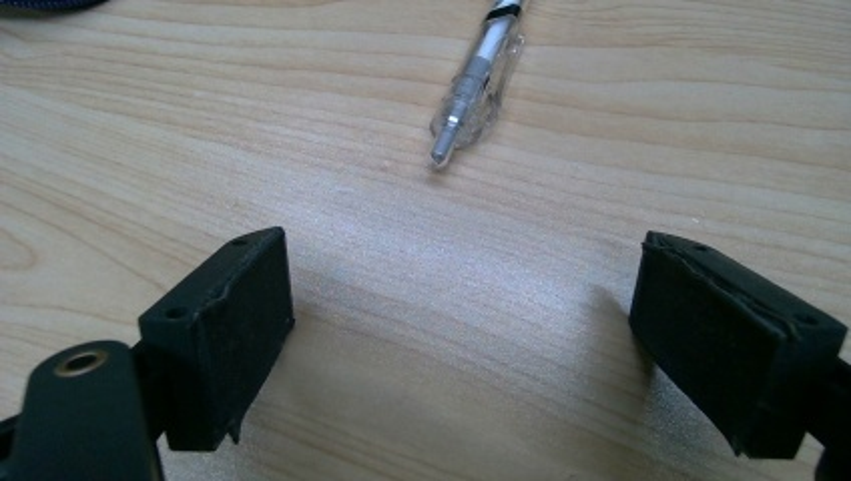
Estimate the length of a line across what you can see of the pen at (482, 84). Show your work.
Actual size ≈ 1.3 cm
Edge pixels: (458, 73), (500, 93)
Apparent size = √((500 − 458)² + (93 − 73)²) = 47 px
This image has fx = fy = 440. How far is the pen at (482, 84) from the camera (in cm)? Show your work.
Distance from the camera = focal length × actual size ÷ apparent size = 440 × 1.3 ÷ 47 = 12.2 cm
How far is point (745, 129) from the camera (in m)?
0.127
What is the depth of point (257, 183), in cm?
11.8
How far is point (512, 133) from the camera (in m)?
0.126
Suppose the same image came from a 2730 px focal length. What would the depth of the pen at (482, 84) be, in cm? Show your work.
Distance from the camera = focal length × actual size ÷ apparent size = 2730 × 1.3 ÷ 47 = 75.5 cm
